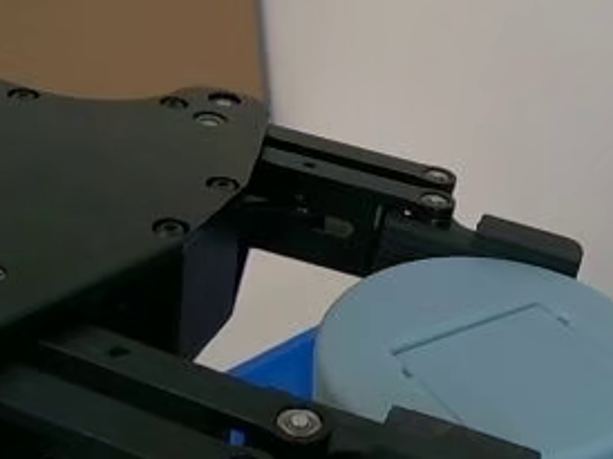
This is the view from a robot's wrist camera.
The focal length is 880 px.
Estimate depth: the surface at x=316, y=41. 0.795m
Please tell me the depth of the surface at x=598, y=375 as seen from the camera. 0.109m
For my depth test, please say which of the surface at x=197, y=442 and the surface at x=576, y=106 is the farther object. The surface at x=576, y=106
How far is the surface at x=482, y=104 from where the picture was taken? 0.644m
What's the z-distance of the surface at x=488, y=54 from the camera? 0.620m
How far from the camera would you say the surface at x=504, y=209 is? 0.662m
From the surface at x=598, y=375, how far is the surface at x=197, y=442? 0.050m
